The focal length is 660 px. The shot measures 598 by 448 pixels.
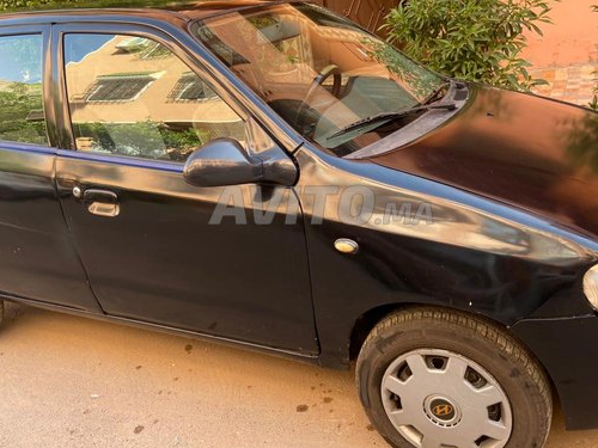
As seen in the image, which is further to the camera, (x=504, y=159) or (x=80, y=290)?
(x=80, y=290)

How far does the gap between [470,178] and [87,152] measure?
1.61 m

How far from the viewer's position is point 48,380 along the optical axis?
334 centimetres

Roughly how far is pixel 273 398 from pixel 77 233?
114 cm

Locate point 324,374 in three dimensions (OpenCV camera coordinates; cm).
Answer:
(12, 71, 314)

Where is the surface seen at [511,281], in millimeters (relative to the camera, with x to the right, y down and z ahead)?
(675, 182, 2075)

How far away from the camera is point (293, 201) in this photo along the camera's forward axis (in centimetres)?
237

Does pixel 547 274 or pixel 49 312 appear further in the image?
pixel 49 312

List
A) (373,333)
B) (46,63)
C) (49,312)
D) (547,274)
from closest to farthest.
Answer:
1. (547,274)
2. (373,333)
3. (46,63)
4. (49,312)

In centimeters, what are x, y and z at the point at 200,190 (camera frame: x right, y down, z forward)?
(-38, -13, 253)

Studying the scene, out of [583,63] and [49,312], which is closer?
[49,312]

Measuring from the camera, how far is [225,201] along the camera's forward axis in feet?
8.15

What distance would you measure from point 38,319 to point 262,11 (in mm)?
2242

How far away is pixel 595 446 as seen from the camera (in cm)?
252

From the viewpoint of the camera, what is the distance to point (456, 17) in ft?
14.2

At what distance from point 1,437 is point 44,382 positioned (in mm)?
387

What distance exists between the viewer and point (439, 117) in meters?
2.78

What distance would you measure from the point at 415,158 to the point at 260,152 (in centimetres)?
57

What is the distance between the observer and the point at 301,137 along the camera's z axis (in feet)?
7.93

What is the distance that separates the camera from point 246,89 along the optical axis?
8.16ft

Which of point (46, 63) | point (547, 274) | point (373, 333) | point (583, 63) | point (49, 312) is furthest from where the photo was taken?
point (583, 63)

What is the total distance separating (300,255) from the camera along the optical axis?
7.93 feet

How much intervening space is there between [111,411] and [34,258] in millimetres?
794
